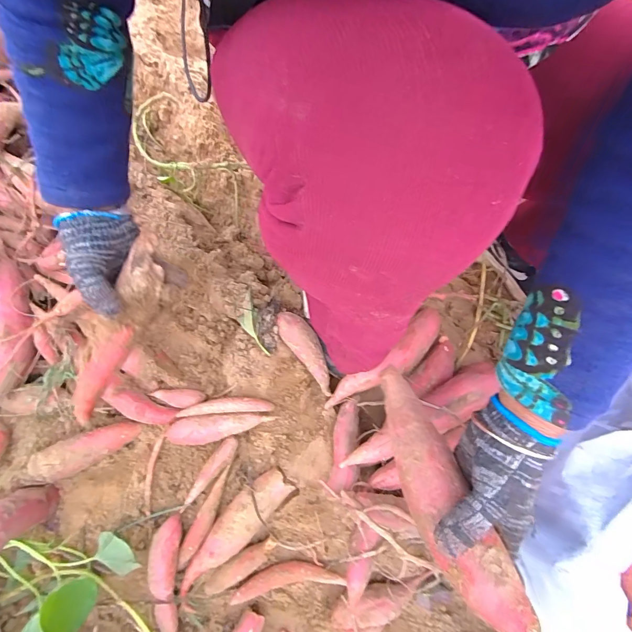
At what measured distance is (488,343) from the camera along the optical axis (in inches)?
24.01

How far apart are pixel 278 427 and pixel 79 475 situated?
29.3 cm

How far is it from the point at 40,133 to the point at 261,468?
459 mm

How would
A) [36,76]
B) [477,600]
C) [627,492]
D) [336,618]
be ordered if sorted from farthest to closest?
[336,618] > [627,492] > [36,76] > [477,600]

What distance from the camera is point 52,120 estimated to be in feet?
1.01

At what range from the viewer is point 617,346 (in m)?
0.24

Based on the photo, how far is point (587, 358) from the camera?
9.90 inches

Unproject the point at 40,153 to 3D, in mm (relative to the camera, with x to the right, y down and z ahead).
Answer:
(-250, -147, 324)

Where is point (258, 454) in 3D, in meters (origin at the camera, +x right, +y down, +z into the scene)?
(-0.084, 0.200, 0.517)

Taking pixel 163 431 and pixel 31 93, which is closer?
pixel 31 93

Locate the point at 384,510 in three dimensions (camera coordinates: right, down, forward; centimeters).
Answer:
(8.4, 23.8, 43.9)

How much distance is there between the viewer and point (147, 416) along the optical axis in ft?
1.67

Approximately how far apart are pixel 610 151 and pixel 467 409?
1.120 ft

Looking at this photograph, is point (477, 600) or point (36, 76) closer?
point (477, 600)

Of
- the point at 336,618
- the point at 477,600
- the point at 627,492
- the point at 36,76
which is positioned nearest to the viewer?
the point at 477,600

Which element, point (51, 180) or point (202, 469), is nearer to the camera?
point (51, 180)

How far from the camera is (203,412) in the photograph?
0.51m

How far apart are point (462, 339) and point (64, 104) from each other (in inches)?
23.01

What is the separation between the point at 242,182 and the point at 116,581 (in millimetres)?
616

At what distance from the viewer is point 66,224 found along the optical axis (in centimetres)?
34.8

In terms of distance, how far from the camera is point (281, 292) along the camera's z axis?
22.63 inches

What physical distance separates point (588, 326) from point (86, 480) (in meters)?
0.62

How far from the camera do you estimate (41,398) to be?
1.580 feet
